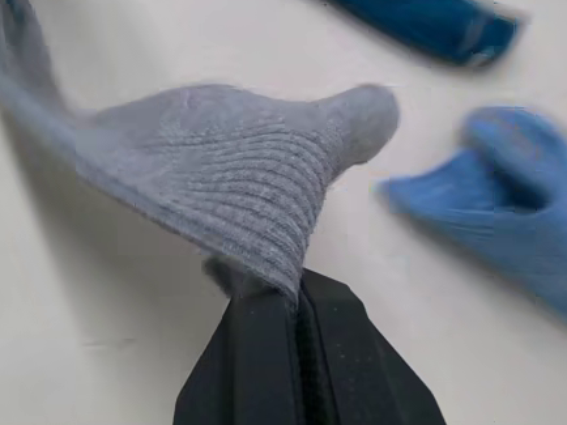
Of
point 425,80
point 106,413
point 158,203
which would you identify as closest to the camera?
point 158,203

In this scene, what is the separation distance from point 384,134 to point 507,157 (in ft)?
0.299

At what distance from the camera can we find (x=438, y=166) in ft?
0.758

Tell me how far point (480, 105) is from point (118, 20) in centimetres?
18.1

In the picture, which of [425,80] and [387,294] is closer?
[387,294]

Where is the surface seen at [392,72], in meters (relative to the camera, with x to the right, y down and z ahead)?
(0.054, -0.070, 0.261)

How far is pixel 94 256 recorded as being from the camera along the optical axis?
16.9cm

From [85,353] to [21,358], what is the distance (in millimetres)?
19

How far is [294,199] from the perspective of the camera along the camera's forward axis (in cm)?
9.4

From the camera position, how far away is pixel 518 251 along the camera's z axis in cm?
20.9

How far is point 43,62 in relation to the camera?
0.197 m

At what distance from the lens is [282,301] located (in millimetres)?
76

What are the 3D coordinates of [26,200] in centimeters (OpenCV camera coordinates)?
(-9.0, -0.4, 17.2)

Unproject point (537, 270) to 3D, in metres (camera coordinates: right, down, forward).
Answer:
(0.102, 0.023, 0.212)

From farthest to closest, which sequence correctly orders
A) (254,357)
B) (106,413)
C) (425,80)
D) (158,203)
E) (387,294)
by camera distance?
1. (425,80)
2. (387,294)
3. (106,413)
4. (158,203)
5. (254,357)

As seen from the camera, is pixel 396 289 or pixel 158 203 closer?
pixel 158 203

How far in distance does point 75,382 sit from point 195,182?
0.296ft

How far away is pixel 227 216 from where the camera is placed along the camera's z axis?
8.8 centimetres

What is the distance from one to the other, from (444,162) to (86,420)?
17.8 cm

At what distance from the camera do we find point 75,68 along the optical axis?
20.3cm

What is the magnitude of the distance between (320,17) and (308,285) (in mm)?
215

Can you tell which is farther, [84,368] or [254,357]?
[84,368]

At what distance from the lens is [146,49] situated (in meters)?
0.220
